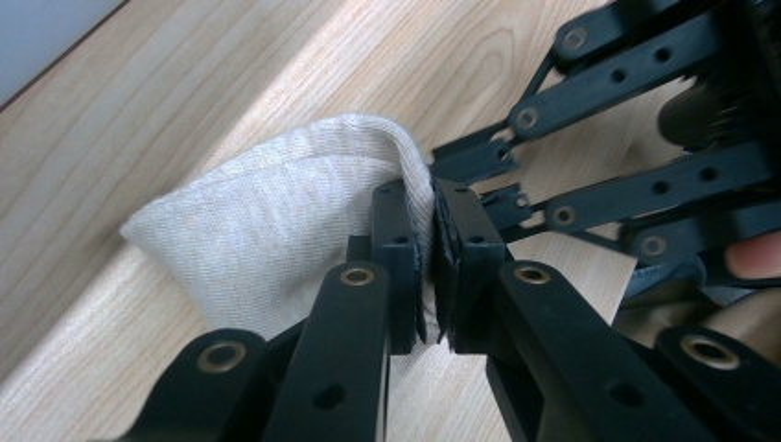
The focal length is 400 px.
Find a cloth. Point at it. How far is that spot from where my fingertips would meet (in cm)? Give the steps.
Where the fingertips would meet: at (408, 204), depth ≈ 10.8 cm
Cloth: at (247, 232), depth ≈ 9.9 cm
Forward = object depth - fingertip depth = 9.9 - 10.8 = -0.9 cm
Right of the fingertips ≈ -4.0 cm
Down from the fingertips ≈ 0.8 cm
Distance = sqrt(forward^2 + right^2 + down^2) = sqrt((-0.9)^2 + (-4.0)^2 + 0.8^2) = 4.2 cm
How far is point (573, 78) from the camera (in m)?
0.104
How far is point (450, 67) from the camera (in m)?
0.162
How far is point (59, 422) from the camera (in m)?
0.103
